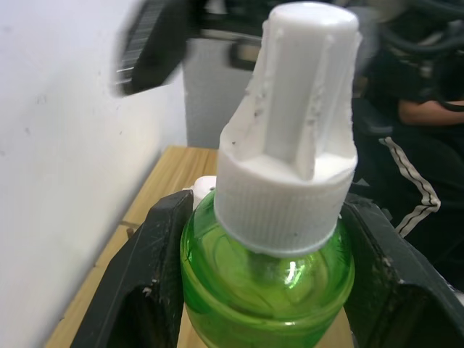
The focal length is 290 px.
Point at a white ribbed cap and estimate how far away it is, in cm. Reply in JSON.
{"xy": [287, 157], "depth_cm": 5.6}
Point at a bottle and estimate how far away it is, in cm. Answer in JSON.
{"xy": [266, 259], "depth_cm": 6.2}
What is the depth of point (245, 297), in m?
0.062
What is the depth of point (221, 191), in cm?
6.2
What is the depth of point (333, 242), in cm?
6.8
